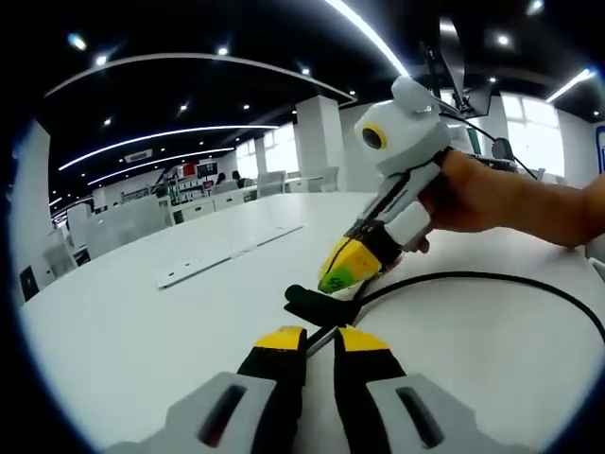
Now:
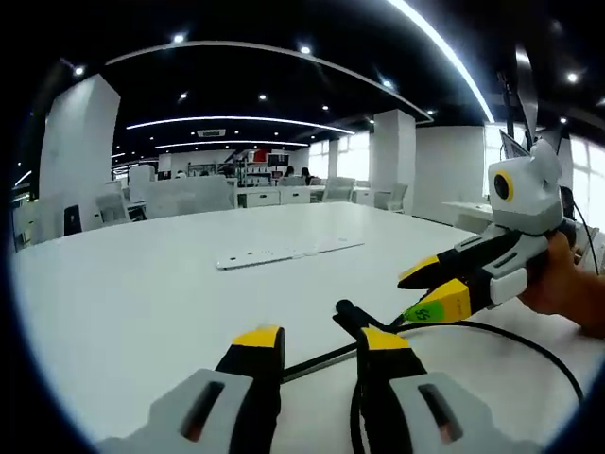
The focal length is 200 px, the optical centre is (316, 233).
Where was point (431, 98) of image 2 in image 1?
[352, 79]
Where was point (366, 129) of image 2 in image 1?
[289, 120]
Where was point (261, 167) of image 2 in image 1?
[192, 181]
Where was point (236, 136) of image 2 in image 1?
[163, 154]
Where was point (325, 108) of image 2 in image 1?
[246, 107]
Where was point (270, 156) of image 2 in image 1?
[199, 167]
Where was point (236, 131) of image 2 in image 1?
[162, 149]
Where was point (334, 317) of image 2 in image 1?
[285, 307]
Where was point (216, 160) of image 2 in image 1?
[147, 183]
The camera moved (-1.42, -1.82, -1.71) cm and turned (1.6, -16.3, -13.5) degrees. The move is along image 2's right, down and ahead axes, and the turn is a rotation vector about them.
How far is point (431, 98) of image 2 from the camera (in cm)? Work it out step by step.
In image 1: (352, 79)
Lens distortion: too large to triangulate
Depth by eye ≈ 294.8 cm
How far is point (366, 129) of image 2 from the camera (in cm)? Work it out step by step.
In image 1: (289, 120)
Lens distortion: too large to triangulate
Depth by eye ≈ 564.3 cm
